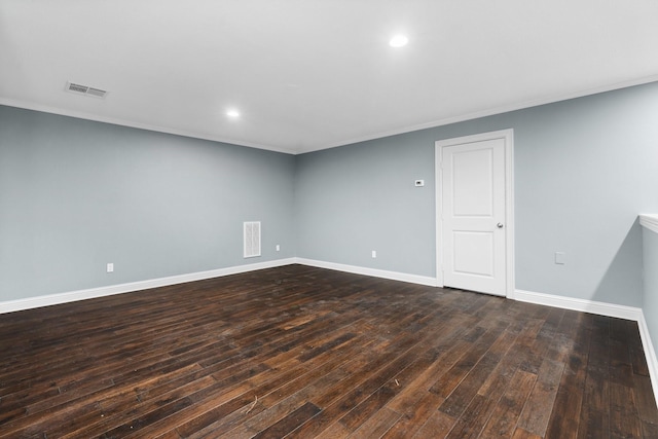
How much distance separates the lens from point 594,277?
331 cm

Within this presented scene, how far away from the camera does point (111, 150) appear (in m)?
4.29

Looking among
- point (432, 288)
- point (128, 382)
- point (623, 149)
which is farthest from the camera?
point (432, 288)

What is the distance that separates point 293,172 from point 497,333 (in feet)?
16.5

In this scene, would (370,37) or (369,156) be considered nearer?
(370,37)

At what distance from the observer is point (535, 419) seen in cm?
165

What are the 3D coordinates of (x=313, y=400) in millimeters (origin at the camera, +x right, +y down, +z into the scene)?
(-96, 1094, 1816)

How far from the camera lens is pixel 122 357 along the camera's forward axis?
7.91 feet

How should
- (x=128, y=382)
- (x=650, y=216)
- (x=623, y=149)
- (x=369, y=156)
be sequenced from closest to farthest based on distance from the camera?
(x=128, y=382)
(x=650, y=216)
(x=623, y=149)
(x=369, y=156)

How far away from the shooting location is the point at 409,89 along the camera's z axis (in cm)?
331

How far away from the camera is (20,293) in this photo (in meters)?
3.61

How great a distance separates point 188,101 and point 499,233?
4.28 m

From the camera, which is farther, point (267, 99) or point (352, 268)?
point (352, 268)

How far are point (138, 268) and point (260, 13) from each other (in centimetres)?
407

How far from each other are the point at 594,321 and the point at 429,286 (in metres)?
1.91

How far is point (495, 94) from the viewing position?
11.2 ft

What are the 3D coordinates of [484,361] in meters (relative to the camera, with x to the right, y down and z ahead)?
(1.19, 1.08, 2.29)

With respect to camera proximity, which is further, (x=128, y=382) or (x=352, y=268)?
(x=352, y=268)

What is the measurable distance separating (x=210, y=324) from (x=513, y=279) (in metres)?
3.69

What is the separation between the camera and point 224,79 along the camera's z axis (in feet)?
9.93

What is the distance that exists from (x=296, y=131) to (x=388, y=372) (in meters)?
3.92

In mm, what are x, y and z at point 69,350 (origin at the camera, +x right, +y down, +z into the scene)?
(-2190, 1101, 2535)

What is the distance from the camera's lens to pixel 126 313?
11.4 feet
